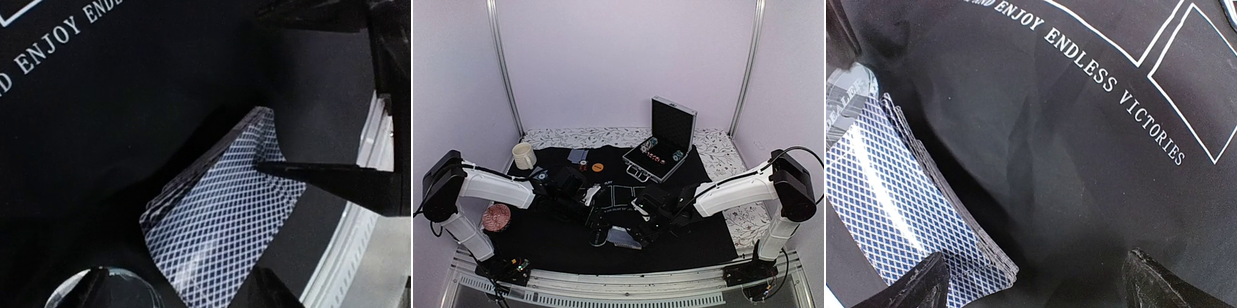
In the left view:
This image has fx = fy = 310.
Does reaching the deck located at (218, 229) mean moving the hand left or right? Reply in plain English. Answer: From the hand's current position, the deck located at (218, 229) is to the right.
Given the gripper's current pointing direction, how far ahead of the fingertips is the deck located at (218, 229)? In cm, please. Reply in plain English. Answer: For the fingertips to be even with the deck located at (218, 229), the arm must advance 4.4 cm.
